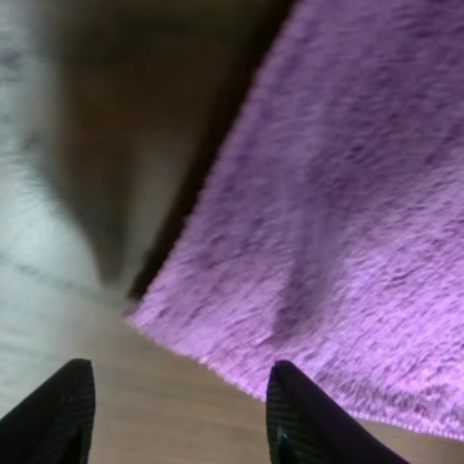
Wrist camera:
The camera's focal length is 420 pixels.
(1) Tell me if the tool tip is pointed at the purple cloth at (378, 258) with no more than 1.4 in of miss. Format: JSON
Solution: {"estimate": false}
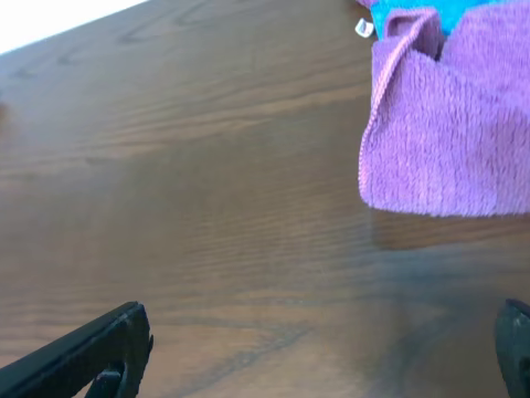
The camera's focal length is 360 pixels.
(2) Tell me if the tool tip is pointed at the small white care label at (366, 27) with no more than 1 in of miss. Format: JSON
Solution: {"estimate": false}
